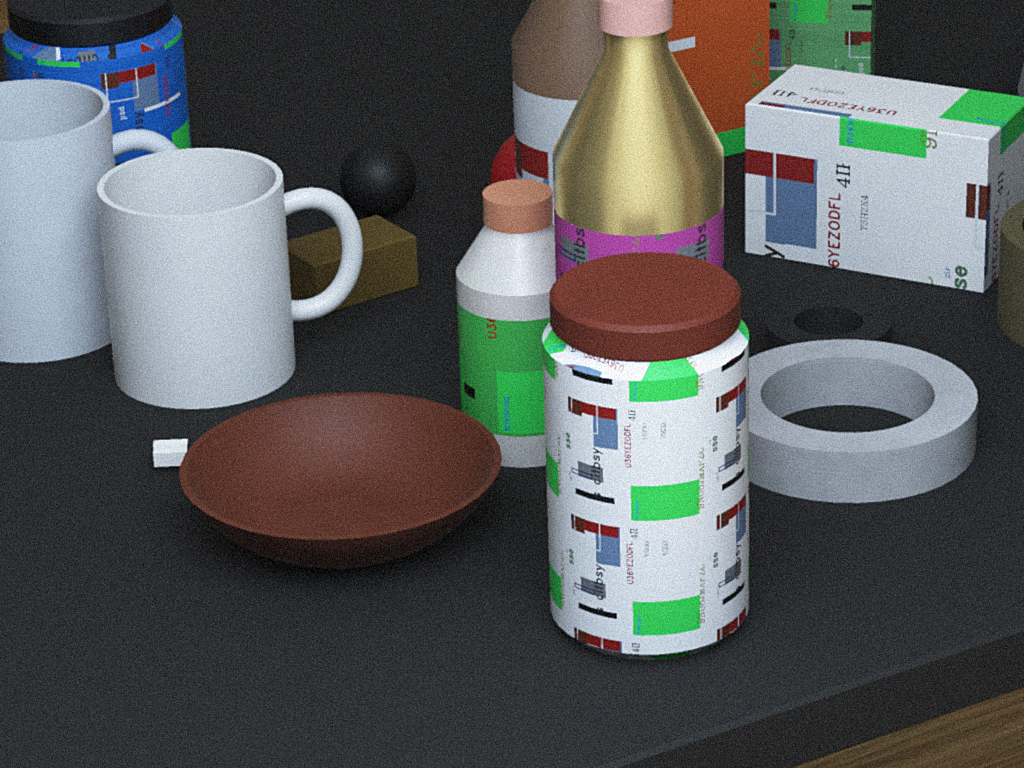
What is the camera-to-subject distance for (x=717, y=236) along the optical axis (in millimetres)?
1289

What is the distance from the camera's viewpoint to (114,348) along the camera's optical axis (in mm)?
1461

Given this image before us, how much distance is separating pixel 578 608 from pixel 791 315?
0.29 meters

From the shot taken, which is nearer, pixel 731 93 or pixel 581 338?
pixel 581 338

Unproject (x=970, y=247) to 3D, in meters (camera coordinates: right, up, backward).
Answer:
(0.221, 0.066, -1.523)

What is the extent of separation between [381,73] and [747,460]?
0.67 m

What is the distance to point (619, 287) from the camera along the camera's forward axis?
1199mm

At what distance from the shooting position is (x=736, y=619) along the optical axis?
123.6 centimetres

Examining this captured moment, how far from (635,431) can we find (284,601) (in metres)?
0.18

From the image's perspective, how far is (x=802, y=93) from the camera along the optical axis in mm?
1559

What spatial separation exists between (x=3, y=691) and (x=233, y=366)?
259 millimetres

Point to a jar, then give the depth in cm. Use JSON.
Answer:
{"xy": [647, 454], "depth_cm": 118.4}

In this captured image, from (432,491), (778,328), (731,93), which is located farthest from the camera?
(731,93)

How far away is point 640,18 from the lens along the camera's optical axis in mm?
1249

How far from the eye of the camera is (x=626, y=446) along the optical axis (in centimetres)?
118.4

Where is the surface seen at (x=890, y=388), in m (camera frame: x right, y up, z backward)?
(0.169, -0.002, -1.414)

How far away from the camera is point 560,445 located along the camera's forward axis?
1.20 m

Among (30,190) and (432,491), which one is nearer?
(432,491)
